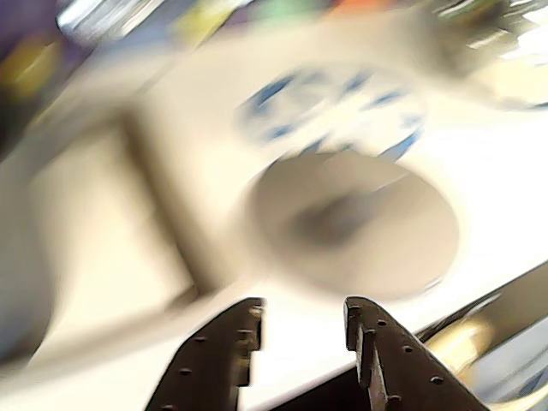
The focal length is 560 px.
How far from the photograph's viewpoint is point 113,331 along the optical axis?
0.225m

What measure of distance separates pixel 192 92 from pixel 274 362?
188 millimetres

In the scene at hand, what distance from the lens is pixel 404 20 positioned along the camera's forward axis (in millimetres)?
438

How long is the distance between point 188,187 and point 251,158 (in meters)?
0.036

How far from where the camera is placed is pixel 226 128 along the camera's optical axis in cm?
31.3

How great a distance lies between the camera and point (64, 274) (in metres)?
0.245

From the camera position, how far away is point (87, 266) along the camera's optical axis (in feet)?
0.815

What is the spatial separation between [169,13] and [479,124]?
0.218 metres

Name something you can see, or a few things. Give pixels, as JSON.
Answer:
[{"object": "lid", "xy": [359, 224]}]

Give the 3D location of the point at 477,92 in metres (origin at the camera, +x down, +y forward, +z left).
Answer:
(-0.069, 0.345, -0.115)

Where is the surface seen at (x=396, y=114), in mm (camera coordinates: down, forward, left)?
(-52, 329, -61)

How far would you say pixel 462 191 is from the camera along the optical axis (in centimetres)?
27.8

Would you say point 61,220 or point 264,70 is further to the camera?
point 264,70

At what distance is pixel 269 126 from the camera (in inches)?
12.41

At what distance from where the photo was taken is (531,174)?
0.291 metres

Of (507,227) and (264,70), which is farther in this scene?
(264,70)

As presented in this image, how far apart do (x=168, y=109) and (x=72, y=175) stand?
7.2cm

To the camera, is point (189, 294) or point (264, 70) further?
point (264, 70)
